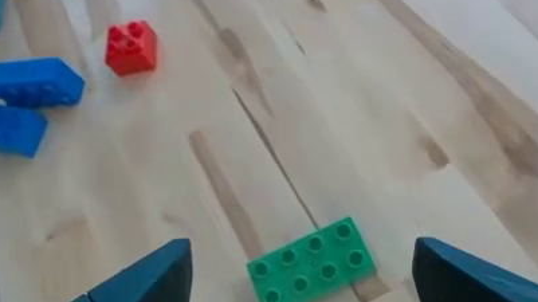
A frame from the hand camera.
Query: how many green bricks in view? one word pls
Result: One
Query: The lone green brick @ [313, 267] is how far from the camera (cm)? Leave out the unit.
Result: 23.0
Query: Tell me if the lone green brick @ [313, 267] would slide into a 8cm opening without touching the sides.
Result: yes
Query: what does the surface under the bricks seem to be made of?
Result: It looks like light-coloured wood, or a wood-look laminate.
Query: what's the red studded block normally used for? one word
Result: Building
